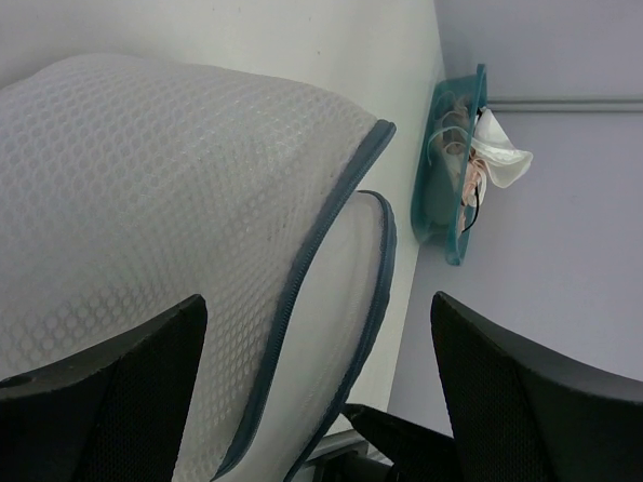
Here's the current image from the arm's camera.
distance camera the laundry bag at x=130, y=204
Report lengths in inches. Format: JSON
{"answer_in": 5.5}
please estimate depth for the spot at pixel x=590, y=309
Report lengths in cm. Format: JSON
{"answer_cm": 78.7}
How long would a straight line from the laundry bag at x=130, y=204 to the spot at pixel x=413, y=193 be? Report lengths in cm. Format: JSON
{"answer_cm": 66.5}
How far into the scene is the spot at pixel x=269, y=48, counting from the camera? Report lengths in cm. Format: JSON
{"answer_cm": 30.5}
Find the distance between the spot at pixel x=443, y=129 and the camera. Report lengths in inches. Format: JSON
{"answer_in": 30.5}
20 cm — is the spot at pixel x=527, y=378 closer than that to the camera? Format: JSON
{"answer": true}
